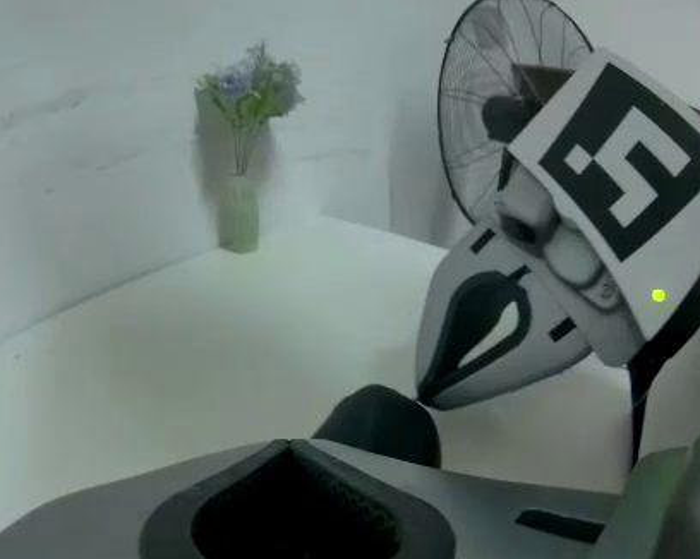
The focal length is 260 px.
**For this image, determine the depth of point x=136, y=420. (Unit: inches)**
~5.4 inches

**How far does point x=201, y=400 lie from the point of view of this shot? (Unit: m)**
~0.168 meters

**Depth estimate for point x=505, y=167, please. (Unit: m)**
~0.874 meters

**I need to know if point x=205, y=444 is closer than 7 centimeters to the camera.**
no

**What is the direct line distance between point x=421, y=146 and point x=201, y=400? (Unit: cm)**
~98.1 centimeters

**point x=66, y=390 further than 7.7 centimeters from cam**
yes

